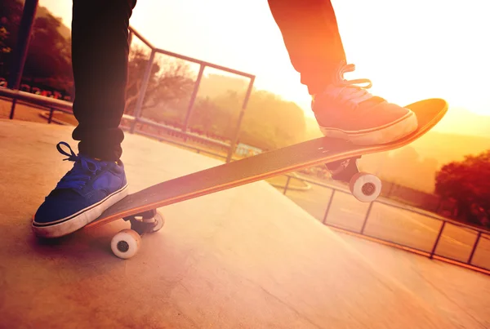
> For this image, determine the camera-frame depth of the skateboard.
645 millimeters
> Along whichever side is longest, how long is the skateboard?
823 millimeters
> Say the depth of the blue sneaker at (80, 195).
566 millimeters
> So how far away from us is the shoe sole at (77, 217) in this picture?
551 millimeters
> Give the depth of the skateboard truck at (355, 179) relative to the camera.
737 millimeters
